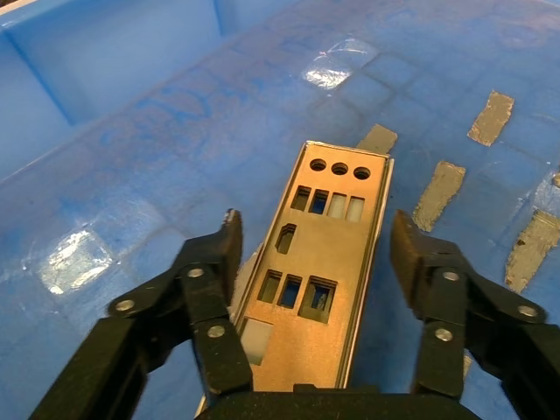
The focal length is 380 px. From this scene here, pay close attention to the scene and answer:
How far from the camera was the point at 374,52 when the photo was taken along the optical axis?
27.2 cm

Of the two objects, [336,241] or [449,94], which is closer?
[336,241]

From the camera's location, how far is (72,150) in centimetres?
24.7

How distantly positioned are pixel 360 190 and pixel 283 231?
4.3cm

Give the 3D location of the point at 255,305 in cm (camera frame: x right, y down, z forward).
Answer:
(-1.0, 4.0, 15.8)

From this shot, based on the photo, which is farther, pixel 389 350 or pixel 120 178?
pixel 120 178

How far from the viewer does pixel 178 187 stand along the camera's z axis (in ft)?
0.720

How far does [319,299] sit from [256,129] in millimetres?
122

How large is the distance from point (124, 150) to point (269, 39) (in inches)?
5.46

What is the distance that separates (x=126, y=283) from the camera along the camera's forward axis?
0.619 ft

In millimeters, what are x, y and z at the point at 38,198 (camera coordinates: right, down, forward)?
(-139, -7, 227)

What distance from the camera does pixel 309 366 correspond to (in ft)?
0.463

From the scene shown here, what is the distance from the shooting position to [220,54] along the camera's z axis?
28.9 cm

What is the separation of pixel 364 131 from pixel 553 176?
0.344 feet

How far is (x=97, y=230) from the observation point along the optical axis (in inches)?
8.20

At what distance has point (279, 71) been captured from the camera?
0.887ft

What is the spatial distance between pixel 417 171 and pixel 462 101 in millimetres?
66

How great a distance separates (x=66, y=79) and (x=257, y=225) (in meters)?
0.145

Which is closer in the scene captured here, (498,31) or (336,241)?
(336,241)

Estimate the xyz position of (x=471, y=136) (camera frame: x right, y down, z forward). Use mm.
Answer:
(112, -43, 216)

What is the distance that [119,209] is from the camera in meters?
0.214
